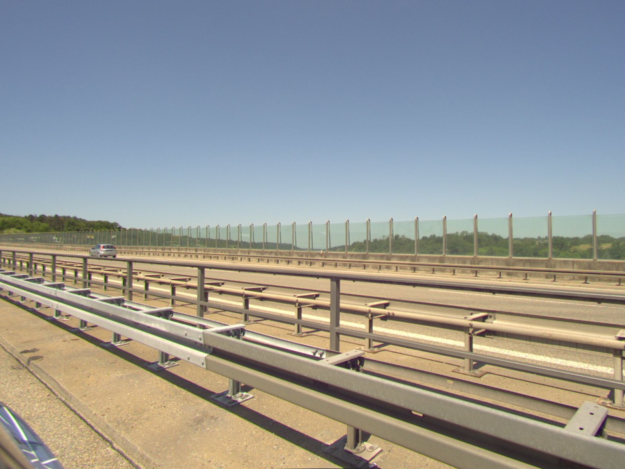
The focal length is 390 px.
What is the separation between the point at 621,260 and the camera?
59.9ft

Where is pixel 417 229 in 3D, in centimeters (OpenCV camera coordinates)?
(701, -35, 2571)

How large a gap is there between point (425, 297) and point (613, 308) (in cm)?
499

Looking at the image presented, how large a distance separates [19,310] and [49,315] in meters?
1.16

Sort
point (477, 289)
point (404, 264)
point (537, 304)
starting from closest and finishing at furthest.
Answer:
point (537, 304) → point (477, 289) → point (404, 264)

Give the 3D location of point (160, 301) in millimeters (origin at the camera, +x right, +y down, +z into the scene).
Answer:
(-3665, 1579, 9554)

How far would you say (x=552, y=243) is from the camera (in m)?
20.3

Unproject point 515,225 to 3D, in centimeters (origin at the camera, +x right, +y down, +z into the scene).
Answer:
(1156, -51, 2172)

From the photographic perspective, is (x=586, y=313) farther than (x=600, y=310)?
No

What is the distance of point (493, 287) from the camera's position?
16484 mm

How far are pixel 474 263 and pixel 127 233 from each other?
51.8 metres

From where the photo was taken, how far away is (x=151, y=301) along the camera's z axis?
9.37 meters

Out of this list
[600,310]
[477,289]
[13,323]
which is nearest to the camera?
[13,323]

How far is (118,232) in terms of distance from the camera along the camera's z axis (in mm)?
62015

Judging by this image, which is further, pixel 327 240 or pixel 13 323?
pixel 327 240

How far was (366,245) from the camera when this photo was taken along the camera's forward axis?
1126 inches

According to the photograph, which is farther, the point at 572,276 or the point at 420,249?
the point at 420,249

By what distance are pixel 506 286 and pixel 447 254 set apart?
6.85m

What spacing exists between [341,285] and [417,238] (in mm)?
11279

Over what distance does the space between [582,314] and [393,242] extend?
58.5ft

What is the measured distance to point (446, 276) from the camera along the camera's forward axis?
22.4m

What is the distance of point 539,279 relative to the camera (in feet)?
67.2

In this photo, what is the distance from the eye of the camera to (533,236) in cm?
2114
